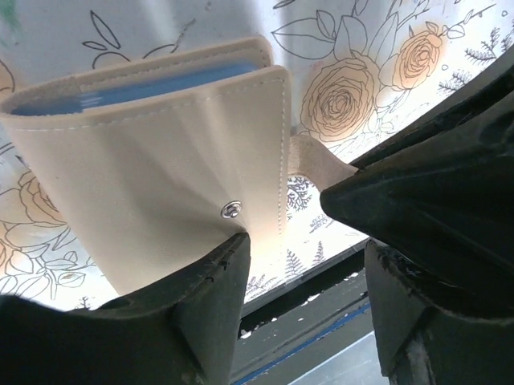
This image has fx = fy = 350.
Fill the blank with left or right so the sentence is incorrect for the camera view: 'The gripper is not to the ___ of the wallet.' -> right
To push the wallet out of the shot without it ever being centred, should the camera turn right or left? -> right
